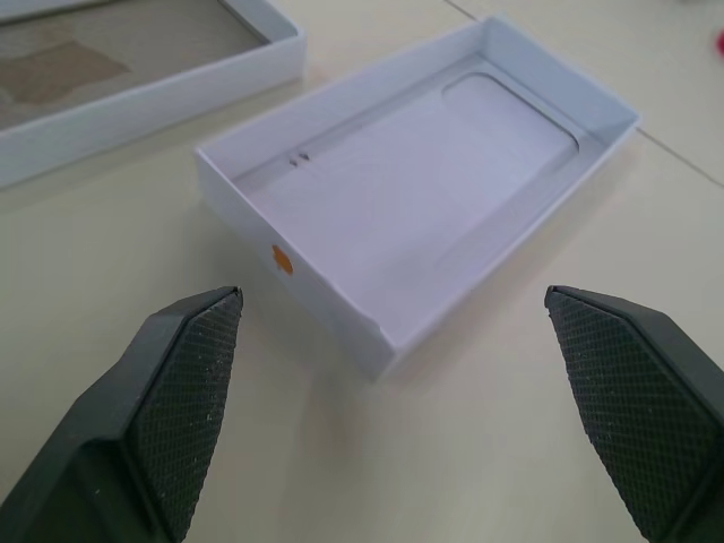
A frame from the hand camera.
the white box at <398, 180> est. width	0.11 m
